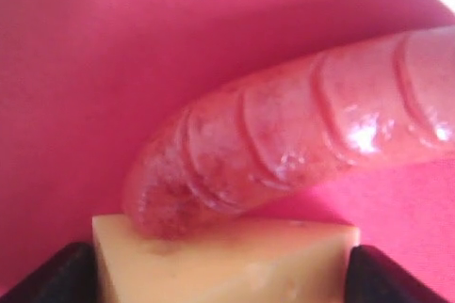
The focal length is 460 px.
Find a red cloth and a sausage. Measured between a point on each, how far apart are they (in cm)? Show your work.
Red cloth: at (60, 47), depth: about 10.3 cm
Sausage: at (426, 94), depth: about 8.6 cm
Gap across the image: about 7.4 cm
Depth gap = 10.3 - 8.6 = 1.7 cm
Total distance = sqrt(gap across the image^2 + depth gap^2) = sqrt(7.4^2 + 1.7^2) = 7.6 cm
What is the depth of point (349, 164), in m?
0.091
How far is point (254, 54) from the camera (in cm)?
10.6
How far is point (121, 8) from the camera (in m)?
0.102
